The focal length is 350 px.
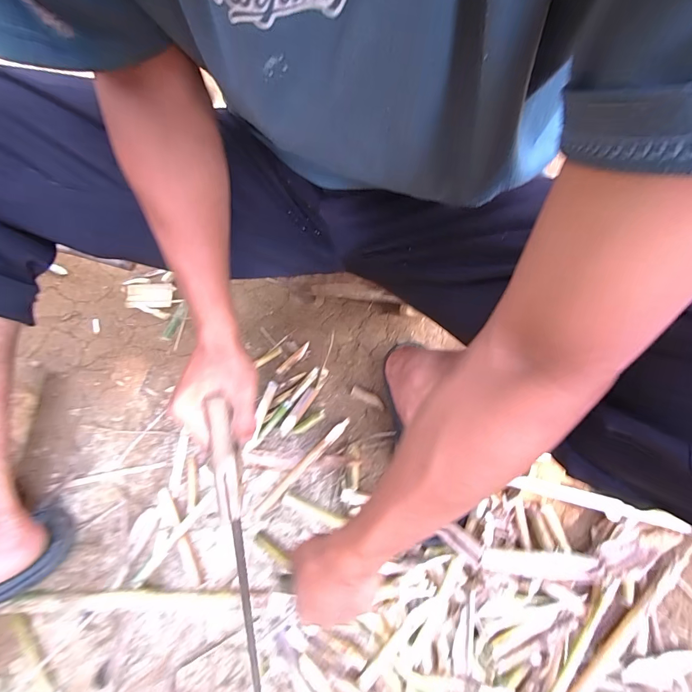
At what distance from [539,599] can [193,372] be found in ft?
1.618

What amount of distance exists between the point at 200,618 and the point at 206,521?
10.8cm

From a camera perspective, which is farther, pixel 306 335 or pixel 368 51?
pixel 306 335

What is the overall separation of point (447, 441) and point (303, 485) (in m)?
0.334

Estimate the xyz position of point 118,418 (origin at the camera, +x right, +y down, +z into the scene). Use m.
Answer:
(-0.355, 0.113, 0.545)

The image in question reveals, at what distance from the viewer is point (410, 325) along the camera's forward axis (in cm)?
61.5

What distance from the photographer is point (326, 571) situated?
304 millimetres

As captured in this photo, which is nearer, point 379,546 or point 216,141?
point 379,546

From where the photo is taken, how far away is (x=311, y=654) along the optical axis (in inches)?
16.09

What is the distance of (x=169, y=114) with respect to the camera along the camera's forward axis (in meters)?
0.281

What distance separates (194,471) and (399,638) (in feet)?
1.100

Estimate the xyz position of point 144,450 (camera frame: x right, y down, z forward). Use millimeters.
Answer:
(-301, 156, 523)

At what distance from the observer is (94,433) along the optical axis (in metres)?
0.532

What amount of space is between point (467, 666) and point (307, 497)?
0.263 metres

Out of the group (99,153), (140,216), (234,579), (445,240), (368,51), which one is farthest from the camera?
(234,579)

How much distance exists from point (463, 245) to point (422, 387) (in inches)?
7.65

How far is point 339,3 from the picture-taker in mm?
155

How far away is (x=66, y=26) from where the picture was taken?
0.218 metres

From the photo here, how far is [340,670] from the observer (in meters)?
0.402

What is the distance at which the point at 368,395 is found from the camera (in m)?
0.549

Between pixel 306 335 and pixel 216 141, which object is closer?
pixel 216 141

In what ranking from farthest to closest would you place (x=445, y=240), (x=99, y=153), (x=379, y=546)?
1. (x=99, y=153)
2. (x=445, y=240)
3. (x=379, y=546)

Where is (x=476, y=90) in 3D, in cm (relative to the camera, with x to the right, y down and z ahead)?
(5.8, -11.3, 15.4)
